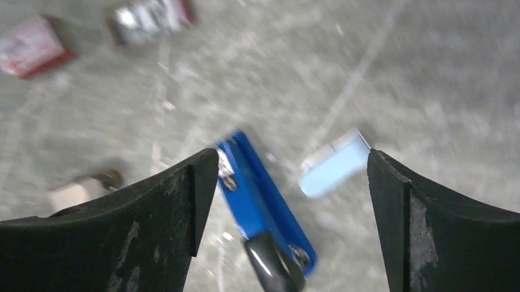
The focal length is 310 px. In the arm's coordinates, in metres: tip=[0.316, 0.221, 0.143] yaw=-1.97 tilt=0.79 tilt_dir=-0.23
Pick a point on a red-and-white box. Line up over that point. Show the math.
Red-and-white box: at (31, 50)
Spot straight below the gripper: (324, 124)
Gap right in the picture ≈ -0.286 m
Gap up in the picture ≈ 0.071 m
Picture right, in the arm's axes = (cos(yaw), sin(yaw)) = (cos(-1.97), sin(-1.97)) = (-0.389, -0.921)
Picture up, in the arm's axes = (-sin(yaw), cos(yaw)) = (0.921, -0.389)
Move = gap right · picture right + gap up · picture up = -0.286 · (-0.389, -0.921) + 0.071 · (0.921, -0.389) = (0.177, 0.236) m
New position = tip + move = (0.316, 0.221) + (0.177, 0.236) = (0.493, 0.457) m
Distance to move = √(0.177² + 0.236²) = 0.295 m
Lined up to begin with (within 0.02 m)? 0.295 ≥ 0.02, so no
